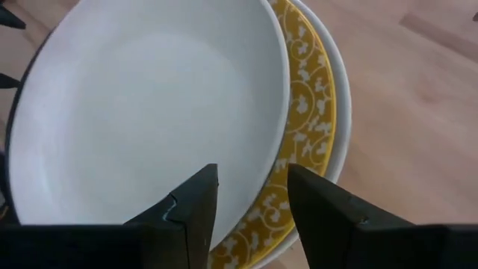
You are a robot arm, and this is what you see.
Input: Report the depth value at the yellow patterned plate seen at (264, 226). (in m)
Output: The yellow patterned plate seen at (264, 226) sits about 0.127 m away.
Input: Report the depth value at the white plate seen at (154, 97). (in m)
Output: The white plate seen at (154, 97) sits about 0.164 m away.
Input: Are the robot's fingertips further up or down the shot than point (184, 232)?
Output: In the shot, the robot's fingertips appear further up.
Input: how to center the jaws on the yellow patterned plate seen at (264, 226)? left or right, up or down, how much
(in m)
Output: I'd say 0.003 m right and 0.035 m down.
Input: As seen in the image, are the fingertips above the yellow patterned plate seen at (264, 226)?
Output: Yes.
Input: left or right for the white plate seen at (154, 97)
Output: The white plate seen at (154, 97)? left.
